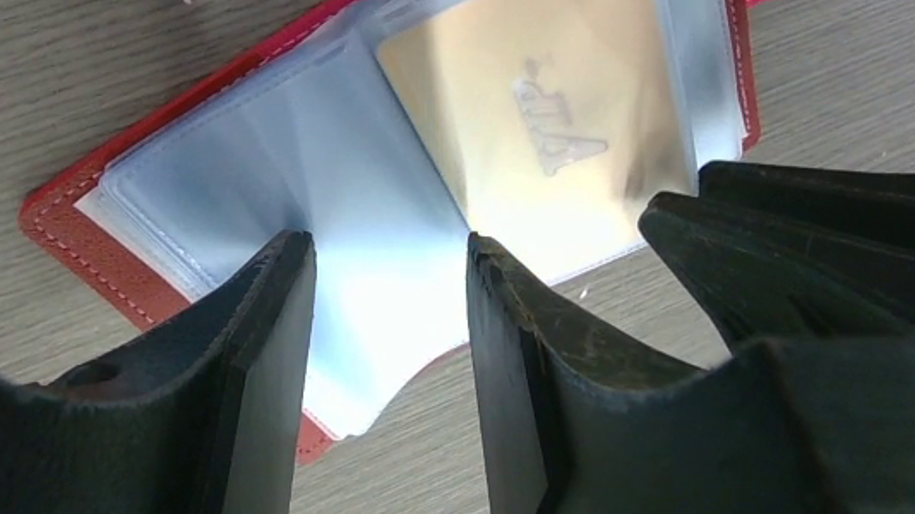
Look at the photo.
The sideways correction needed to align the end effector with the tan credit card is 0.03 m right.
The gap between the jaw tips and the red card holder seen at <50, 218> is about 0.07 m.
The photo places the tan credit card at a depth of 0.15 m.
